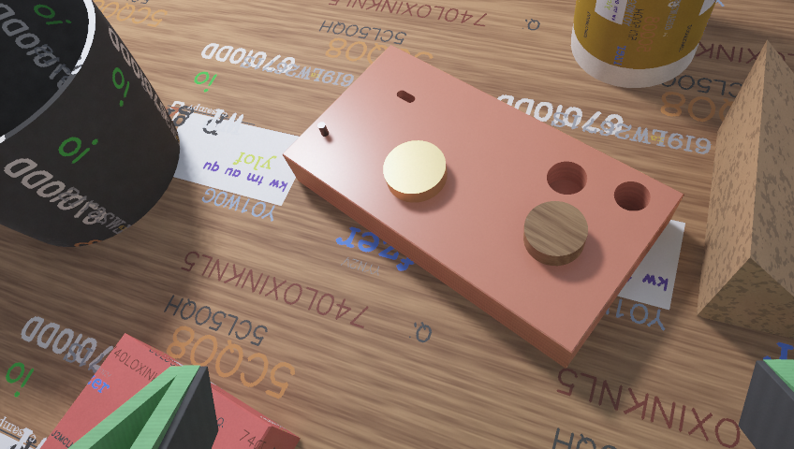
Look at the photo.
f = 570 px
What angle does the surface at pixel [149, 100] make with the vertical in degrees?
About 5 degrees.
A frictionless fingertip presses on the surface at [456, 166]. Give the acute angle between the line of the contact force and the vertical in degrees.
About 0 degrees.
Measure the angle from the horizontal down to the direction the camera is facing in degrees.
About 61 degrees.
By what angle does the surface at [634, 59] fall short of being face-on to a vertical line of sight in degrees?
About 90 degrees.
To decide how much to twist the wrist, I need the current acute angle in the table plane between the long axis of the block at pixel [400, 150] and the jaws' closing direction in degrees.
About 41 degrees.
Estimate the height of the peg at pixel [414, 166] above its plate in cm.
About 0.8cm.
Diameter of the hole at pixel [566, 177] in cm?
About 1.8cm.
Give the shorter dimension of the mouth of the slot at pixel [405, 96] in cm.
About 0.5cm.
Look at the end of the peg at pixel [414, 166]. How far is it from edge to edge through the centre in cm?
About 3.0cm.
